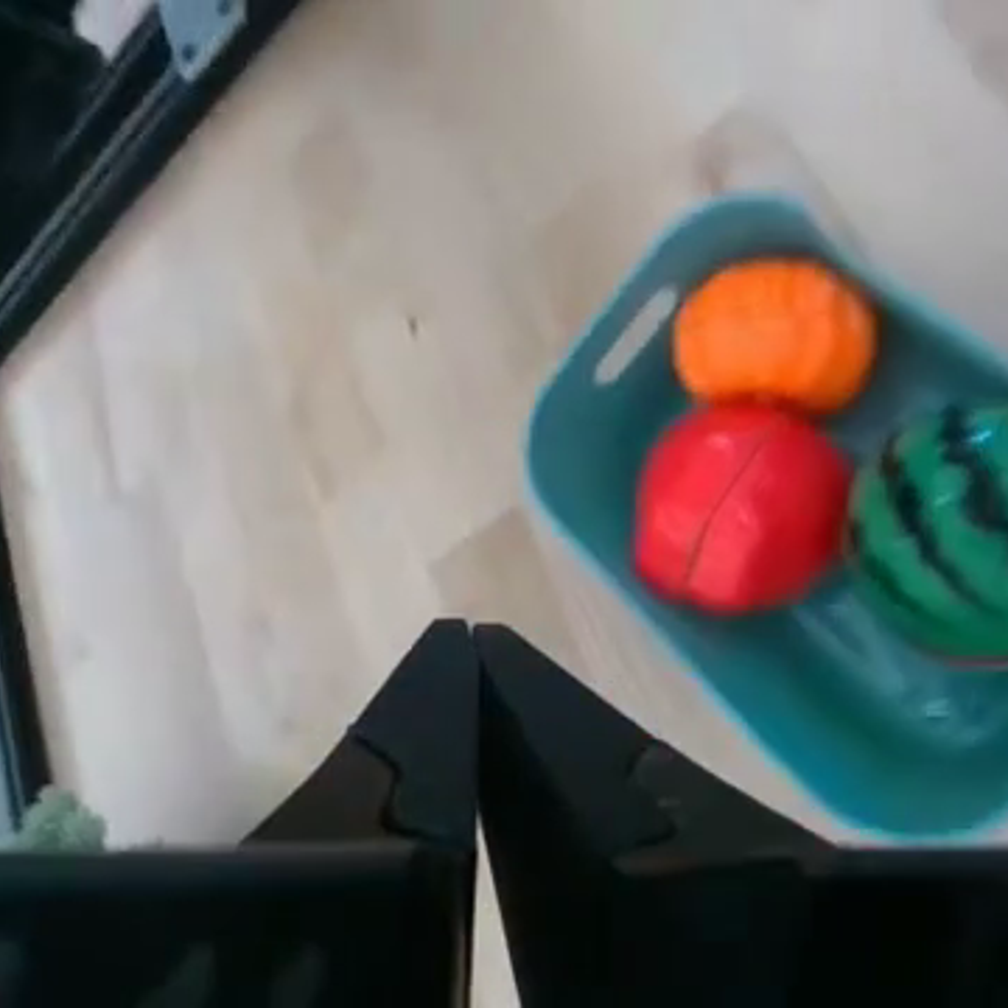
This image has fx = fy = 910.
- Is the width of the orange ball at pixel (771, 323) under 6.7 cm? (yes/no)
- Yes.
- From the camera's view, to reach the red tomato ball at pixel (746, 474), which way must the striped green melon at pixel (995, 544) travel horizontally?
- Left.
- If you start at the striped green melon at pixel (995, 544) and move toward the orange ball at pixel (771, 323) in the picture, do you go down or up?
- Up.
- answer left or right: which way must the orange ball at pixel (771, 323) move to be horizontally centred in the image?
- Left.
